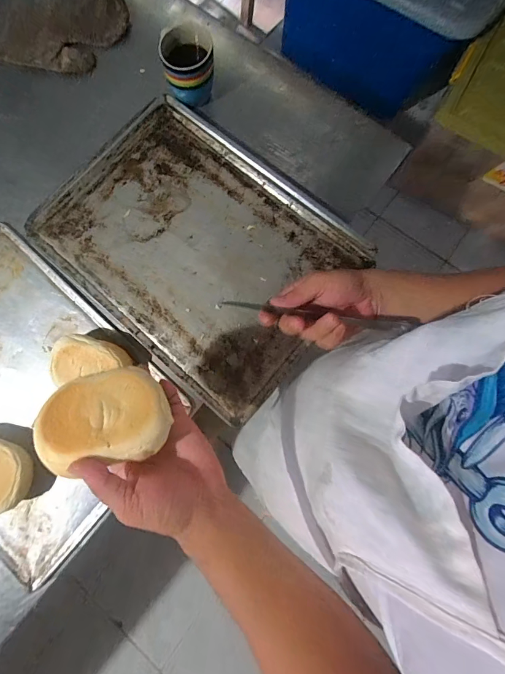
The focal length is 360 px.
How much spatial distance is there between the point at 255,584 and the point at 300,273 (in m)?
0.384

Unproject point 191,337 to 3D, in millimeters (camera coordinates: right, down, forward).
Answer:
(-100, -6, 538)

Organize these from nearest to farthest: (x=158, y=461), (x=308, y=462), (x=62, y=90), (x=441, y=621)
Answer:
(x=441, y=621), (x=158, y=461), (x=308, y=462), (x=62, y=90)

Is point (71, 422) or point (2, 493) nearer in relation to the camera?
point (71, 422)

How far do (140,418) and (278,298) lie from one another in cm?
18.9

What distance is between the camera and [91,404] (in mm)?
317

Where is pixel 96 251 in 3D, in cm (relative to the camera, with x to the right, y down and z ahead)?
(-25.7, -14.3, 53.3)

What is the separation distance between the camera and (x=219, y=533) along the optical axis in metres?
0.326

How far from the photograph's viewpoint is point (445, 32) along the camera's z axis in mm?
1109

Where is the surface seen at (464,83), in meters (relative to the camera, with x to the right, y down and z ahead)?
(0.639, -0.804, 1.116)

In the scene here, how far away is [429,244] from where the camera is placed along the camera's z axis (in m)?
1.525

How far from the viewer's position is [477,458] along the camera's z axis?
245 millimetres

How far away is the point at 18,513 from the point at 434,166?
57.00 inches

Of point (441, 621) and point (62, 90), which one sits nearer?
point (441, 621)

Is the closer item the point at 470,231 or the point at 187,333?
the point at 187,333

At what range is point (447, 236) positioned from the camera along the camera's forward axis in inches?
58.44

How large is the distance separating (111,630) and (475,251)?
1812mm

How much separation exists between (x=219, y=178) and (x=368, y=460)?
1.518 ft

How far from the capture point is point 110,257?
0.536 m

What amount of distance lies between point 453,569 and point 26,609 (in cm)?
56.8

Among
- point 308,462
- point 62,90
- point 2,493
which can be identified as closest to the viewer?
point 308,462

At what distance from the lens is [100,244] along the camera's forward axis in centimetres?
53.4

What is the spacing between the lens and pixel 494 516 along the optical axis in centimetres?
21.8
